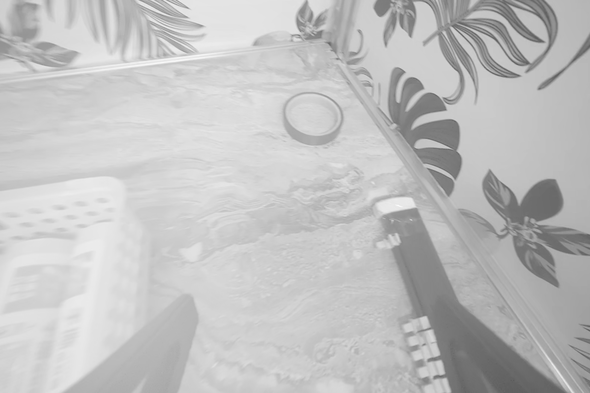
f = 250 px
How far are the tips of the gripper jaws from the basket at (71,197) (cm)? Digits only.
22.1
